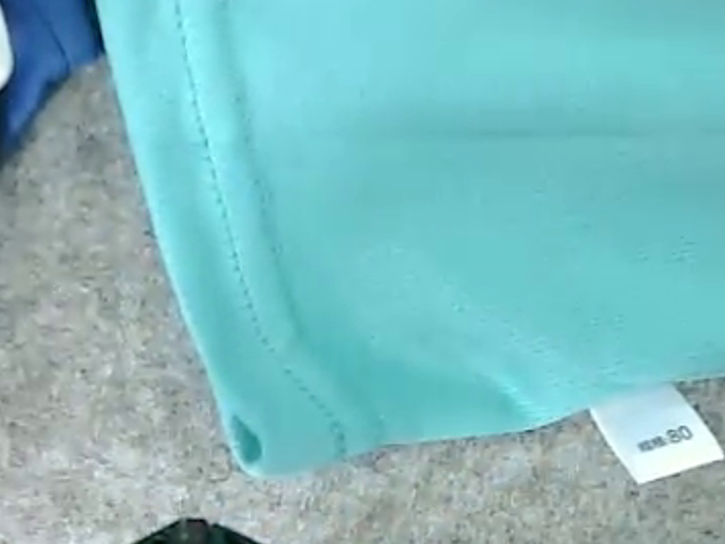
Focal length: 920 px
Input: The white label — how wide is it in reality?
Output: 1.7 centimetres
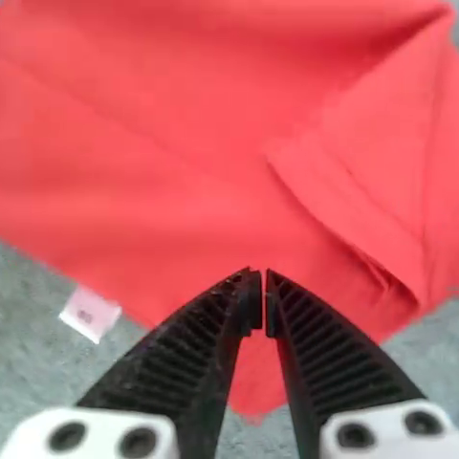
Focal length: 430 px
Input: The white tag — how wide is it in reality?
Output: 2.2 centimetres
